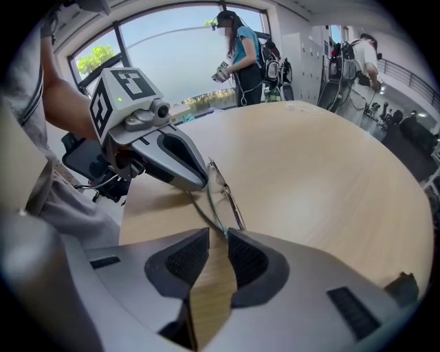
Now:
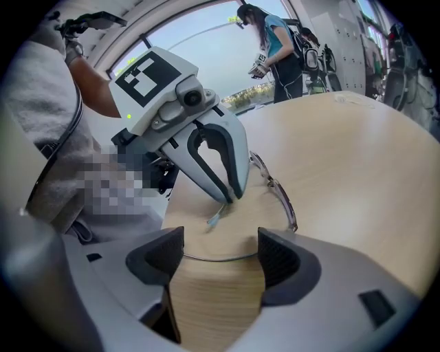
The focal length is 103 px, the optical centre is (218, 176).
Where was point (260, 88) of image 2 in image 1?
[220, 93]
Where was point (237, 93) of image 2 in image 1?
[198, 96]
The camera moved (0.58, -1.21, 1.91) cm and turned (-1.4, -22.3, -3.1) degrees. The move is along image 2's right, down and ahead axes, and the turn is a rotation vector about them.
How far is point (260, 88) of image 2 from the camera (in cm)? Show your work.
Same point in image 1: (220, 93)
Lens distortion: too large to triangulate
Estimated depth ≈ 149.3 cm
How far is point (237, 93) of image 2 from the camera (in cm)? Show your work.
Same point in image 1: (198, 96)
Lens distortion: too large to triangulate
Estimated depth ≈ 157.7 cm
